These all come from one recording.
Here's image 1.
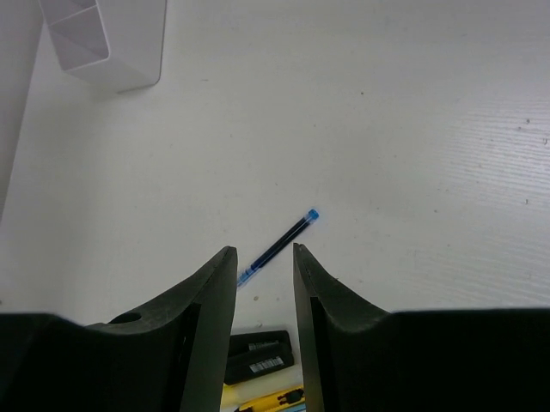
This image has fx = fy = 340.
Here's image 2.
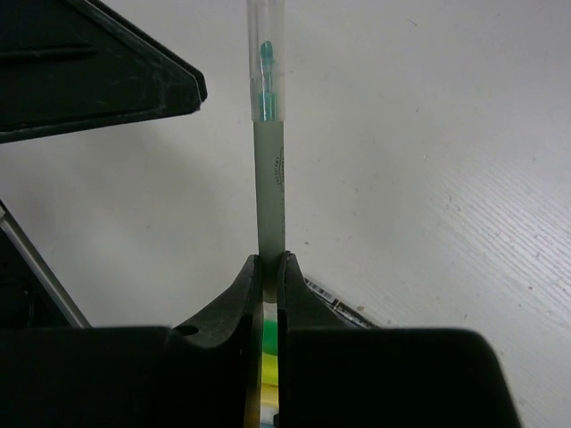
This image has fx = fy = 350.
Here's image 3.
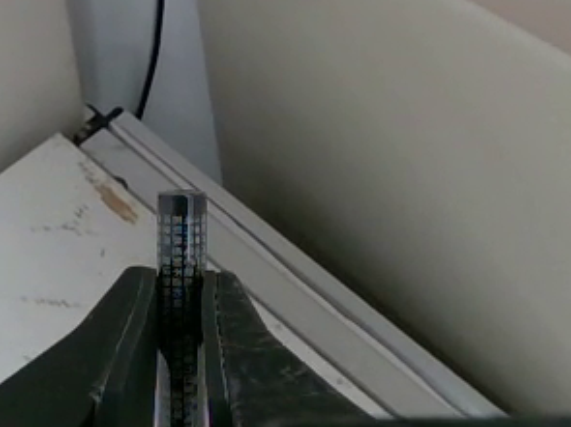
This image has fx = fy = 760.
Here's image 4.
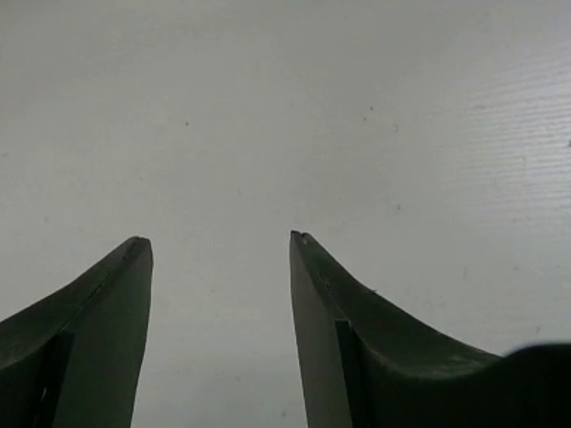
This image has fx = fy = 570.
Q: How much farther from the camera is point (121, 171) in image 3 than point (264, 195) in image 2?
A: 11.7 inches
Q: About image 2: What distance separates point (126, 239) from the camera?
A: About 14.2 inches
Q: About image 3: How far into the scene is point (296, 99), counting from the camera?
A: About 16.7 inches
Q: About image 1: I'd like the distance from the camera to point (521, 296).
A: About 9.4 inches
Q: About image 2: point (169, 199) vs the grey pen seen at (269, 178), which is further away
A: Point (169, 199)
